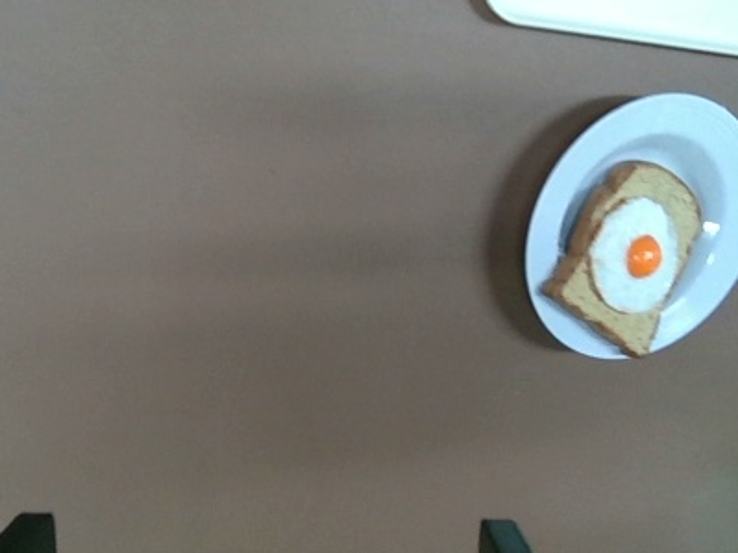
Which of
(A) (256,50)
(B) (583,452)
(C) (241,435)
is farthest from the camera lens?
(B) (583,452)

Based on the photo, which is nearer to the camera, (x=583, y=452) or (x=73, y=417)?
(x=73, y=417)

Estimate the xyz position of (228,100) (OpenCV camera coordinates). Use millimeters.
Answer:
(-95, -118, 479)

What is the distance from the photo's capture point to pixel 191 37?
45.8 centimetres

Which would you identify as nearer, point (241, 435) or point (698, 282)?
point (241, 435)

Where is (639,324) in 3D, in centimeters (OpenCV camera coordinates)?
(21.9, 4.0, 60.2)

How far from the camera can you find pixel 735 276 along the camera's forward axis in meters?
0.640

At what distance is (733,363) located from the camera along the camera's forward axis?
725 millimetres

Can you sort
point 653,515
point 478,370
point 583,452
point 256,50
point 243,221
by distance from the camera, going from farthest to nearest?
1. point 653,515
2. point 583,452
3. point 478,370
4. point 243,221
5. point 256,50

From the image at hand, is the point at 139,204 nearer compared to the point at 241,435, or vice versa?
the point at 139,204

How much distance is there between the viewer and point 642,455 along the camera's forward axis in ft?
2.384

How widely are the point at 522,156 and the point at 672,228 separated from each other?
0.465ft

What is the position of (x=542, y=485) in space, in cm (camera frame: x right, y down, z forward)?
(16.5, 20.0, 69.5)

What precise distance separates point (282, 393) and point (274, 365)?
1.01 inches

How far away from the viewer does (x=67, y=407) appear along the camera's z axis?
510 mm

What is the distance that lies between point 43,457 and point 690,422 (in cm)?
60.3

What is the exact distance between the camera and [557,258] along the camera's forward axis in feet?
1.897

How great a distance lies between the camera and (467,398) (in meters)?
0.630

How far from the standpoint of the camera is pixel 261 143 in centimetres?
49.7

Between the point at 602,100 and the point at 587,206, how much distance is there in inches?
3.28

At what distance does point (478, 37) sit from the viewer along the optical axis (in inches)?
20.69

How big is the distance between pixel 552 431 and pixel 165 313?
376mm

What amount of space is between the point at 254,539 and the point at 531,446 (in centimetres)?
26.7
